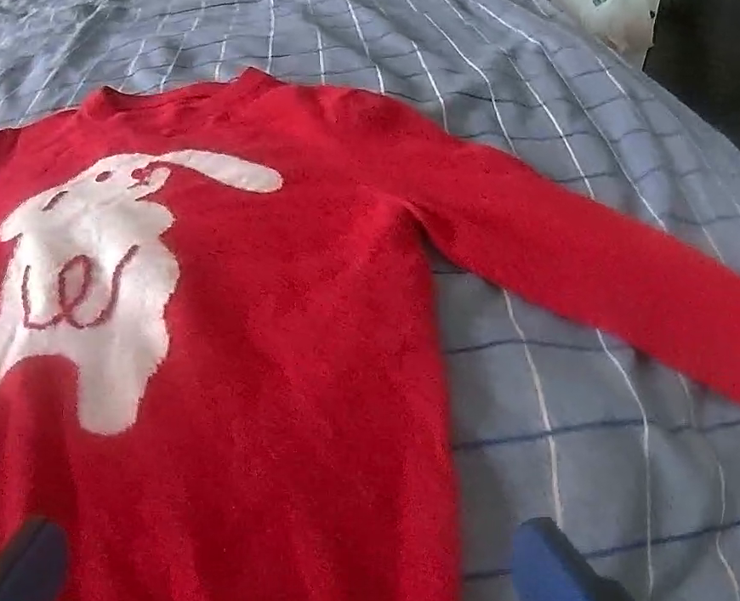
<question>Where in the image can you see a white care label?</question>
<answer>Not in the image.</answer>
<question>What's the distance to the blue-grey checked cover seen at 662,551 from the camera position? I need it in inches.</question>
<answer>~7.1in.</answer>
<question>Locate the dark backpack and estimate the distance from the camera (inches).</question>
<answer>Not in this picture.</answer>
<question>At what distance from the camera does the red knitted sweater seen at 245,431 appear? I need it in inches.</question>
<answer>~7.8in.</answer>
